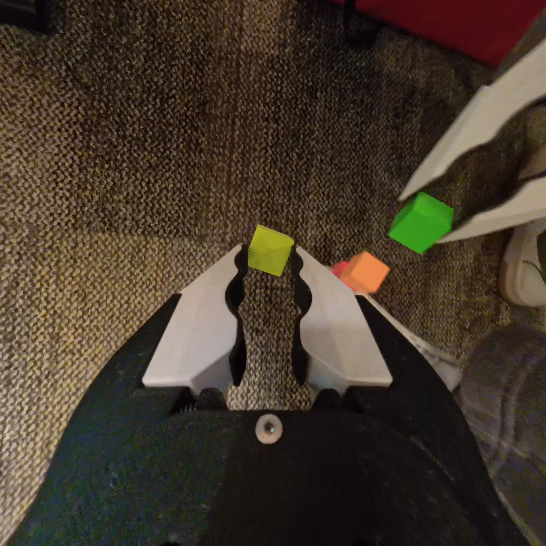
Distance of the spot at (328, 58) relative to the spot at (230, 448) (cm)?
47.7 centimetres
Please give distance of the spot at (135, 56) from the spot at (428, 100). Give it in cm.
44.4 centimetres
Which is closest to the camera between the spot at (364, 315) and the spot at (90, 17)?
the spot at (364, 315)
